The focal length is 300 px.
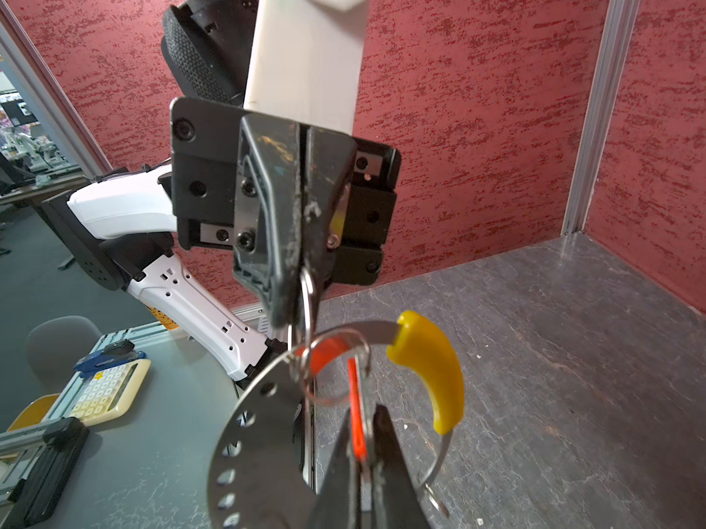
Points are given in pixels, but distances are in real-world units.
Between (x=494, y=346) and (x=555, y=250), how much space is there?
331 millimetres

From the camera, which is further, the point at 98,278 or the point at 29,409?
the point at 29,409

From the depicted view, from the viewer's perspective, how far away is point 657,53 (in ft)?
1.65

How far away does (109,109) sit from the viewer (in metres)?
0.54

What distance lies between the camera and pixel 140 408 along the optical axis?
62.5 cm

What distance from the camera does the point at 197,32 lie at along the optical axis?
172mm

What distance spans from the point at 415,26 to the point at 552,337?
1.920 feet

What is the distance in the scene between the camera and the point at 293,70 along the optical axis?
0.12 m

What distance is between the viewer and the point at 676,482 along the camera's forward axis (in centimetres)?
36.3

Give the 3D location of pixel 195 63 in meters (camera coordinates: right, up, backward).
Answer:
(-0.096, 0.115, -0.181)

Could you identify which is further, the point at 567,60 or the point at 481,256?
the point at 481,256

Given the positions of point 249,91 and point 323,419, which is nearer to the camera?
point 249,91

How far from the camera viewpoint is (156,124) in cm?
56.1

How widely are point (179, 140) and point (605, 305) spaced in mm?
736

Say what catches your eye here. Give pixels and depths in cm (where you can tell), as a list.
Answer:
- yellow sleeve (432, 366)
- red key (357, 435): 8.0 cm
- calculator (106, 393): 64.2 cm
- keyring (246, 435)

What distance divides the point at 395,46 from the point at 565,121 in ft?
1.38

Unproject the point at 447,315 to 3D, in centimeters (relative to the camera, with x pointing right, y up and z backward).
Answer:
(20.3, -10.3, -63.8)

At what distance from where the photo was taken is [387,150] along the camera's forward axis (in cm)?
15.0
